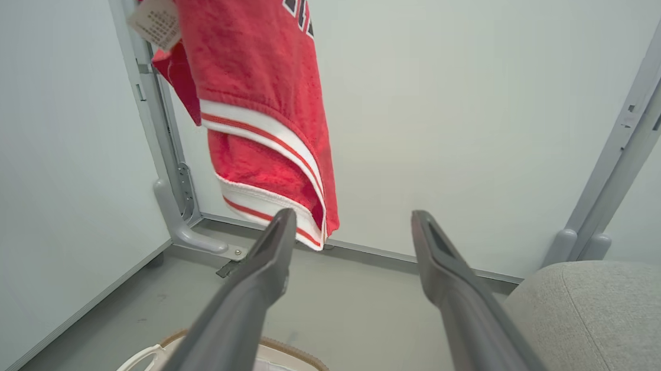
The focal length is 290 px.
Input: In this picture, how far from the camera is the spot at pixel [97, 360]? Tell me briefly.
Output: That's 56.7 cm.
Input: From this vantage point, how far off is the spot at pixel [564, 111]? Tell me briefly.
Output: About 50.0 cm.
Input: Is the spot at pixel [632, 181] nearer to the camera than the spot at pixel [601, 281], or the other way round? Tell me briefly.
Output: The spot at pixel [601, 281] is the nearer one.
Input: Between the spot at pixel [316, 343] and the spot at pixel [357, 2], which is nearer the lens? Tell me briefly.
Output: Closer: the spot at pixel [357, 2]
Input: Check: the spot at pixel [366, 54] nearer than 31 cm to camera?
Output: Nope
